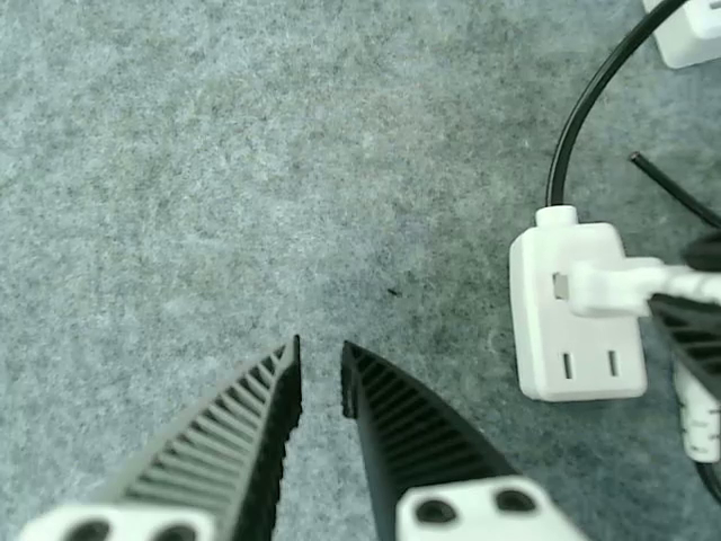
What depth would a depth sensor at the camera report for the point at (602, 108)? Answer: Approximately 156 mm.
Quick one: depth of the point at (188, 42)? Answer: Approximately 174 mm.
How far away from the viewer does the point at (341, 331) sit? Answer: Approximately 152 mm.
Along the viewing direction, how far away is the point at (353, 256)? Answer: Approximately 155 mm.
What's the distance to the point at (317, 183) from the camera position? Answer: Approximately 160 mm.
